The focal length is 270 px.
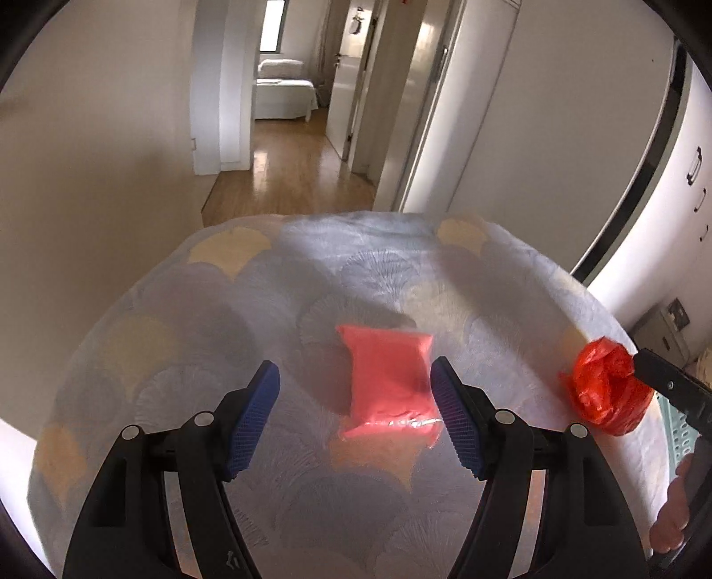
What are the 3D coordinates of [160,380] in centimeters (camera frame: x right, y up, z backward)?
(-10.9, -4.8, -12.0)

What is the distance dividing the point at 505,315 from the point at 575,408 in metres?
0.099

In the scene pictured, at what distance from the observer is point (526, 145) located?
21.73 inches

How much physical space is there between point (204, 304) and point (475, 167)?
913 mm

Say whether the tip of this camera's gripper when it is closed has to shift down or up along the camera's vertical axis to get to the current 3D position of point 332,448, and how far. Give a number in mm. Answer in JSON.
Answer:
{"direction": "down", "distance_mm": 40}

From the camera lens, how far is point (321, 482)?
0.107 metres

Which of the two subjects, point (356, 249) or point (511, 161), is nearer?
point (356, 249)

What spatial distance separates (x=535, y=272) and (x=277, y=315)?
0.240 metres

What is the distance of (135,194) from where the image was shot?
0.457 m

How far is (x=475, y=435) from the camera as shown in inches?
2.72

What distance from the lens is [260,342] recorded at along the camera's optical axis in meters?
0.149

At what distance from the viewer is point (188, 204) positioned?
0.830m

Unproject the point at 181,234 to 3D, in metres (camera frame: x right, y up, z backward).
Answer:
(-0.615, 0.216, -0.809)

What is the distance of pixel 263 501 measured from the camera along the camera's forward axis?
96 millimetres

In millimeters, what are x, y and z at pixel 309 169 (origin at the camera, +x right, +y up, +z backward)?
(-363, 993, -1976)

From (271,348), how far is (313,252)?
79 millimetres

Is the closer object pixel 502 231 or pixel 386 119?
pixel 502 231

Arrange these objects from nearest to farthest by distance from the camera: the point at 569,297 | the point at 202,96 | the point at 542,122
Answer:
the point at 569,297 → the point at 542,122 → the point at 202,96

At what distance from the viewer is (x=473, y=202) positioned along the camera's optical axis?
0.822 m

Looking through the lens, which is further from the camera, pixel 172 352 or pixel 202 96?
pixel 202 96

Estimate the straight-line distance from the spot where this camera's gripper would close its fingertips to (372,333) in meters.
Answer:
0.020

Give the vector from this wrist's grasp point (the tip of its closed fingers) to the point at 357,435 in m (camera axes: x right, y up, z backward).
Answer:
(0.001, -0.035, 0.006)

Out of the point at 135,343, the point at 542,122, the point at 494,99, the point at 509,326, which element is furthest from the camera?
the point at 494,99

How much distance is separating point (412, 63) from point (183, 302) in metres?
1.037

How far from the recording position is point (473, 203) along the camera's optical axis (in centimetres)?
82.2

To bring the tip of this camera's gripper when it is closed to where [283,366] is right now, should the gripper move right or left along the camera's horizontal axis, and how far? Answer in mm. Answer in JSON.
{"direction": "left", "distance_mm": 39}

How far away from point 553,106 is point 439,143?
1.320ft
